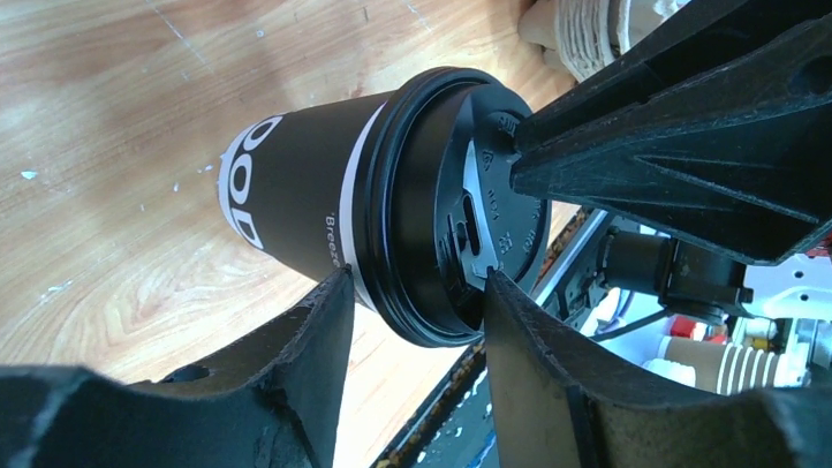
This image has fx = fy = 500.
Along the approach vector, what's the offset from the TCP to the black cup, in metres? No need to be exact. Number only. 0.01
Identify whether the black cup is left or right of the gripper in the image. left
